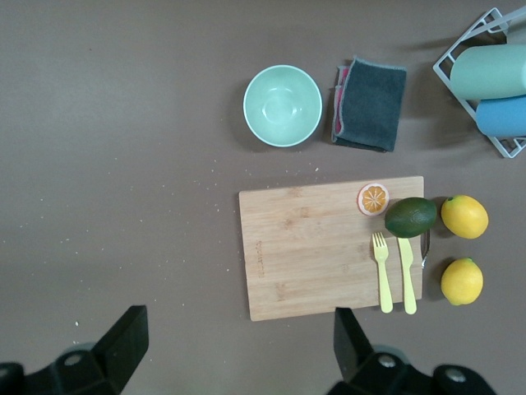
(1) can u tell if the wooden cutting board seen at x=311, y=265 is left or right of gripper
Solution: Right.
(2) In the end effector's frame, what displacement reaches the whole slice seen at x=373, y=197?
Solution: Right: 204 millimetres; up: 17 millimetres; forward: 393 millimetres.
(3) How far is the wooden cutting board seen at x=311, y=265 in front of your fingers, counting only the gripper's forward direction?
Solution: 394 millimetres.
